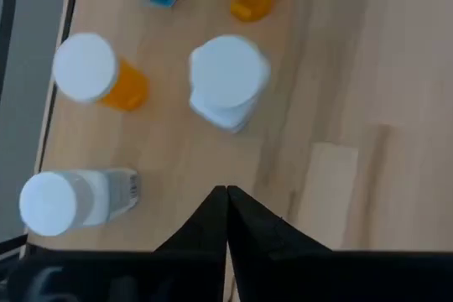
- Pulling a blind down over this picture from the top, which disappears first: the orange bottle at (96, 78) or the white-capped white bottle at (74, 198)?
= the orange bottle
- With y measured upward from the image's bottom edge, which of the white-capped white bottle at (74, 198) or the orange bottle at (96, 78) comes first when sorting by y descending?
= the orange bottle
